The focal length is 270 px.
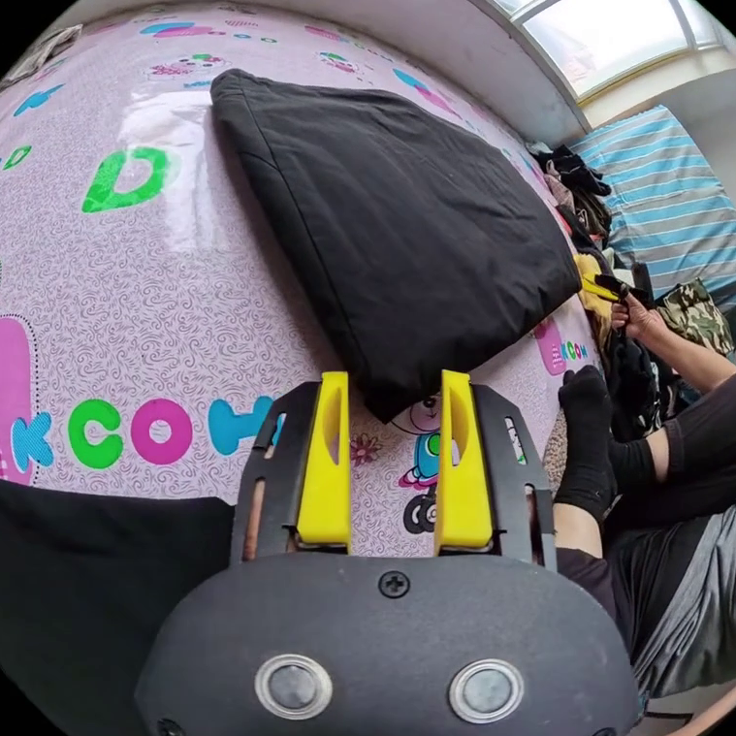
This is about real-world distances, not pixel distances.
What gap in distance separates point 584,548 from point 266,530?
33.4cm

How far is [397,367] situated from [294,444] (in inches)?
4.12

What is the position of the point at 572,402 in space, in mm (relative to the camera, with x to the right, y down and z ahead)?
(315, 52, 345)

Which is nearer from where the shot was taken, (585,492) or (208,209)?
(208,209)

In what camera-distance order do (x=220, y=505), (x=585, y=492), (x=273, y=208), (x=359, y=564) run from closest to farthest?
(x=359, y=564) → (x=220, y=505) → (x=273, y=208) → (x=585, y=492)

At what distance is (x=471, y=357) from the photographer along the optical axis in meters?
0.217

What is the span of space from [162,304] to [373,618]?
0.195m

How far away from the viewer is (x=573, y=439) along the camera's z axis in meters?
0.312

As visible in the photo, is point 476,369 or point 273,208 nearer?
point 273,208

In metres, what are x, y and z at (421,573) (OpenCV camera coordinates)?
(0.010, 0.042, 0.046)

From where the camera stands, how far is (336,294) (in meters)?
0.173

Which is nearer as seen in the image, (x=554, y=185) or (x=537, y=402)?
(x=537, y=402)

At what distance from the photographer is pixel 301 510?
0.066 m

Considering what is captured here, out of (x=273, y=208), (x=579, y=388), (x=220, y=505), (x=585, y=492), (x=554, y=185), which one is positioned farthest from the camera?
(x=554, y=185)

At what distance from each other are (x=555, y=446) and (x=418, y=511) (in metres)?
0.230

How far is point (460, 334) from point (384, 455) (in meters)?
0.112

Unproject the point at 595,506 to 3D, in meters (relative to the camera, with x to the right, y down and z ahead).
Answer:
(0.285, 0.174, 0.239)

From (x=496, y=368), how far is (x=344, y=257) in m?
0.225

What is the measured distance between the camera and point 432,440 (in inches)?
8.97

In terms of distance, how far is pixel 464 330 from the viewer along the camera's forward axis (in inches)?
8.24

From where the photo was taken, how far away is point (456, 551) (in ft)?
0.190

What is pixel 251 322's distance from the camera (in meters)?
0.176

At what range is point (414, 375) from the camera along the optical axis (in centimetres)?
18.2
